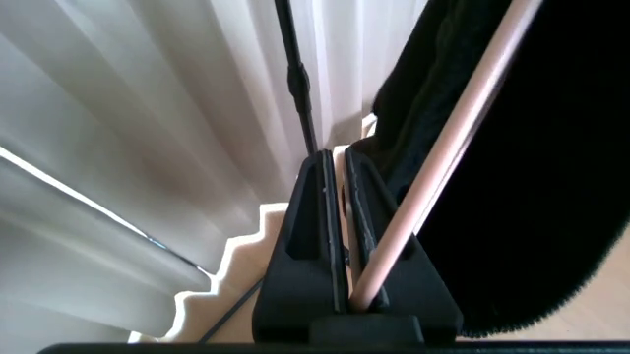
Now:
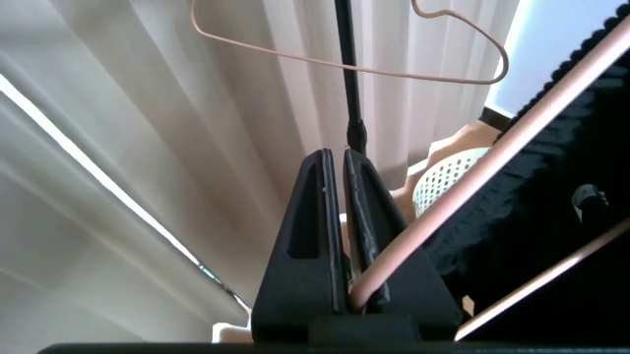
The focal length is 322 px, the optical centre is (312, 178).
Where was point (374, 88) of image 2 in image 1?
[320, 33]
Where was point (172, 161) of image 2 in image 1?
[94, 126]
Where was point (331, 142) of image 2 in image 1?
[278, 94]
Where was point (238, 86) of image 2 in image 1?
[161, 32]
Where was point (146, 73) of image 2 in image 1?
[31, 15]
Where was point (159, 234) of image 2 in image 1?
[93, 209]
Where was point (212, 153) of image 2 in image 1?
[141, 114]
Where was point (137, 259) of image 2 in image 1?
[71, 238]
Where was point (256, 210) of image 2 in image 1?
[203, 174]
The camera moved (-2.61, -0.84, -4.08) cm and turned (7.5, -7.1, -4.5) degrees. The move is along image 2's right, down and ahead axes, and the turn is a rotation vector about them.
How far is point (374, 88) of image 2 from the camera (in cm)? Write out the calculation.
In image 1: (320, 33)
Lens distortion: small
With the camera's turn undone = (320, 33) rotated by (-7.5, 7.1, 4.5) degrees = (368, 82)
Parallax in x = 368 − 374 = -6 px, too small to triangulate
Estimated depth ≈ 93.4 cm
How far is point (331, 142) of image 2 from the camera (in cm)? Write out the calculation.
In image 1: (278, 94)
Lens distortion: small
With the camera's turn undone = (278, 94) rotated by (-7.5, 7.1, 4.5) degrees = (323, 137)
Parallax in x = 323 − 331 = -8 px, too small to triangulate
Estimated depth ≈ 97.4 cm
